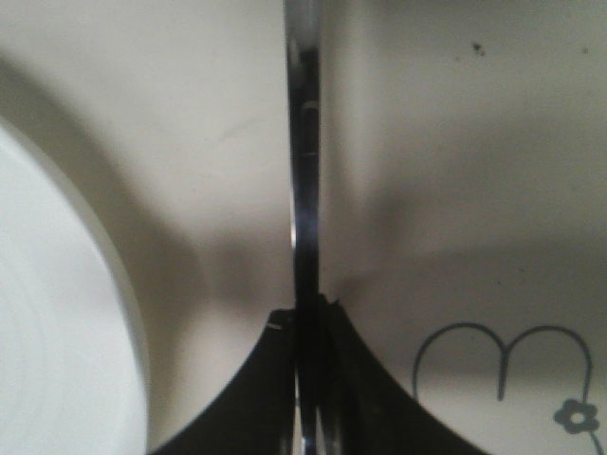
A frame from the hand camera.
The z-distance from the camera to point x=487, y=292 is 5.1 in.
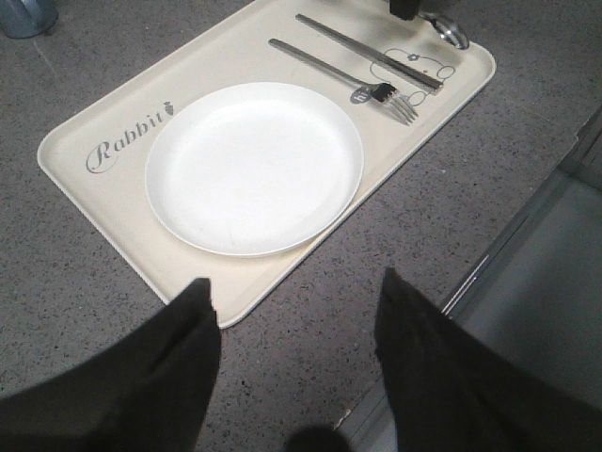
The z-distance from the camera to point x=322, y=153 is 15.9 in.
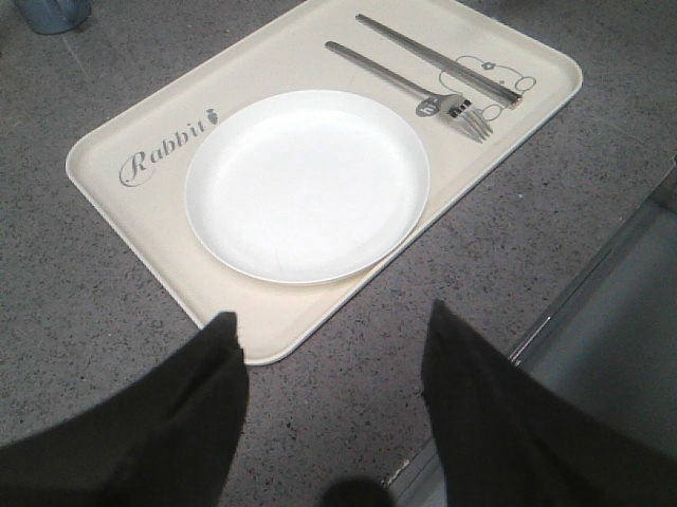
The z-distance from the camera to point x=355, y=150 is 16.5 in.
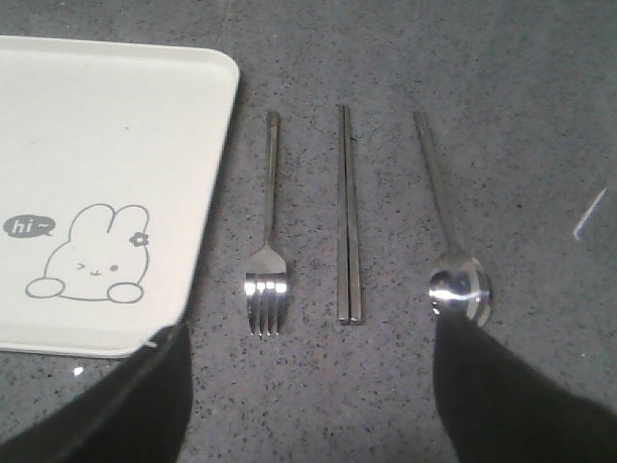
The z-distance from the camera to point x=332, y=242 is 12.4 in.
